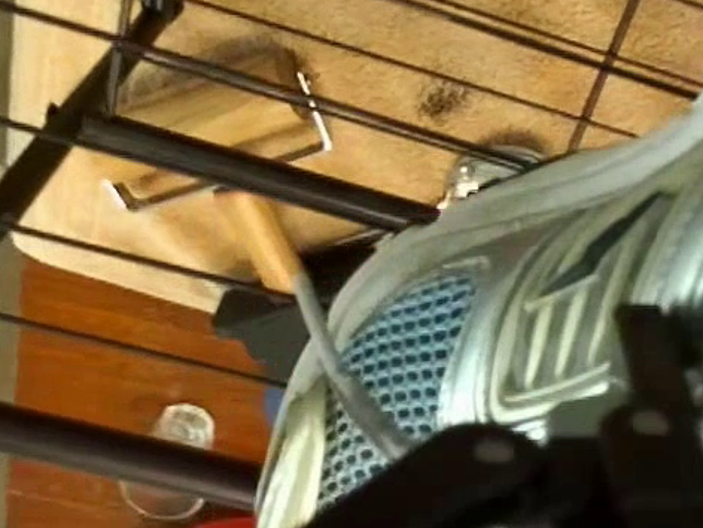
Please estimate how far the surface at <684, 433> lies from the surface at <475, 403>. No need to be exact. Reply in plain English. Answer: My estimate is 6 centimeters.
Distance from camera: which is greater, the surface at <236, 382> or the surface at <356, 463>? Reply in plain English. Answer: The surface at <236, 382>, I'd say.
Find the depth of the surface at <191, 284>. No need to be exact. Reply in plain English. Answer: About 68 centimeters from the camera.
